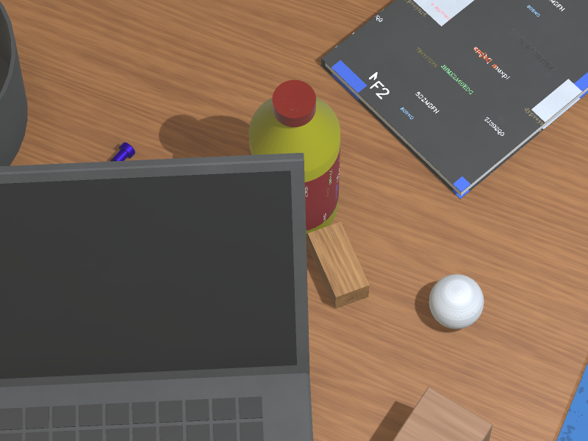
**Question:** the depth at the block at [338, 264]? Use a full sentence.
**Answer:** The photo places the block at [338, 264] at a depth of 153 cm.

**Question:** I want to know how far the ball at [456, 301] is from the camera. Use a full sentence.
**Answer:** Relative to the camera, the ball at [456, 301] sits at a depth of 150 cm.

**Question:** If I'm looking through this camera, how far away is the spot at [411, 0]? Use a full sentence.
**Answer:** Looking through the camera, the spot at [411, 0] is about 164 cm away.

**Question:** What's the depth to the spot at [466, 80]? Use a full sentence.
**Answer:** From the lens, the spot at [466, 80] is about 161 cm away.

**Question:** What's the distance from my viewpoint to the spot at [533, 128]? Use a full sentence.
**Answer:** From the lens, the spot at [533, 128] is about 159 cm away.

